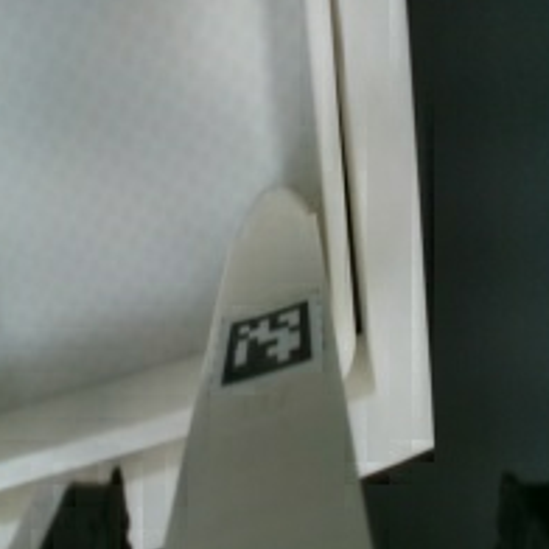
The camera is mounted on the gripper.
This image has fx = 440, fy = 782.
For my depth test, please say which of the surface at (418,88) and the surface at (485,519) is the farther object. Of the two, the surface at (418,88) and the surface at (485,519), the farther is the surface at (485,519).
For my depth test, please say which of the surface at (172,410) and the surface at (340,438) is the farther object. Of the two, the surface at (172,410) and the surface at (340,438), the farther is the surface at (172,410).
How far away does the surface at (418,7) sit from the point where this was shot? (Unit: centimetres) The picture puts the surface at (418,7) at a depth of 16.9 centimeters.
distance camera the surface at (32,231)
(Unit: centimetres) Relative to the camera, the surface at (32,231) sits at a depth of 18.4 centimeters.
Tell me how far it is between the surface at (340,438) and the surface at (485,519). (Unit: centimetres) distance from the surface at (340,438) to the surface at (485,519) is roughly 17.3 centimeters
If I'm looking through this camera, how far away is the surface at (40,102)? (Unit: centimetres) The surface at (40,102) sits 17.4 centimeters from the camera.
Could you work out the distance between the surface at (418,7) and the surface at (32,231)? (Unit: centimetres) As the crow flies, the surface at (418,7) to the surface at (32,231) is 16.3 centimeters.
